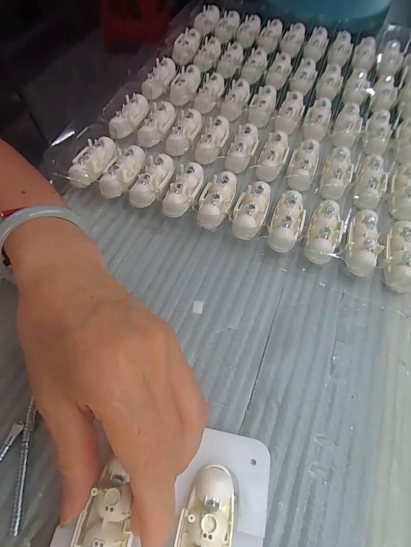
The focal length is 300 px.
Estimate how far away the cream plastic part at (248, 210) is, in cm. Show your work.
Opposite edges: (261, 181), (239, 239)
Actual size ≈ 5.1 cm
Apparent size = √((261 − 239)² + (239 − 181)²) = 62 px
Depth = focal length × actual size / apparent size = 300 × 5.1 / 62 = 24.7 cm
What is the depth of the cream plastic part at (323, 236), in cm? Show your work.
Opposite edges: (331, 200), (317, 264)
Actual size ≈ 5.3 cm
Apparent size = √((331 − 317)² + (264 − 200)²) = 66 px
Depth = focal length × actual size / apparent size = 300 × 5.3 / 66 = 24.1 cm
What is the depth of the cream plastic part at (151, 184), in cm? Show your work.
Opposite edges: (167, 155), (136, 207)
Actual size ≈ 5.4 cm
Apparent size = √((167 − 136)² + (207 − 155)²) = 61 px
Depth = focal length × actual size / apparent size = 300 × 5.4 / 61 = 26.6 cm
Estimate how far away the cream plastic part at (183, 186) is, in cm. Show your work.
Opposite edges: (197, 163), (170, 217)
Actual size ≈ 5.3 cm
Apparent size = √((197 − 170)² + (217 − 163)²) = 60 px
Depth = focal length × actual size / apparent size = 300 × 5.3 / 60 = 26.5 cm
